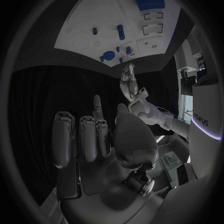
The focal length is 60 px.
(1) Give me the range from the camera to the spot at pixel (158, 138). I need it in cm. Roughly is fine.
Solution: around 139 cm
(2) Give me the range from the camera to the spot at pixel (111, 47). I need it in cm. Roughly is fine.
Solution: around 22 cm
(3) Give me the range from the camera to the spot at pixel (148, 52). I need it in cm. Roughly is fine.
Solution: around 25 cm
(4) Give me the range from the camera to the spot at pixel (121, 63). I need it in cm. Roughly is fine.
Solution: around 41 cm
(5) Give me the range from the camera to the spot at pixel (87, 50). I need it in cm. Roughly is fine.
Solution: around 22 cm
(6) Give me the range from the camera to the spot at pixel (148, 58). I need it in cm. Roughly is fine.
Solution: around 32 cm
